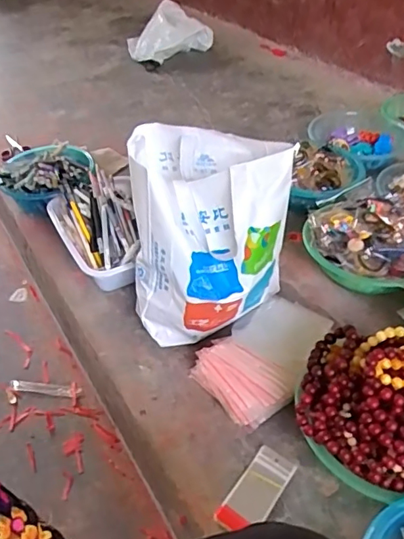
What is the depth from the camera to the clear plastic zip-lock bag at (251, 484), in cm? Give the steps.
Opposite edges: (282, 456), (230, 531)
Actual size across the line of sight ≈ 11.9 cm
Apparent size = √((282 - 230)² + (531 - 456)²) = 91 px
Focal length ≈ 510 px
Depth = focal length · actual size / apparent size = 510 · 11.9 / 91 = 66.7 cm
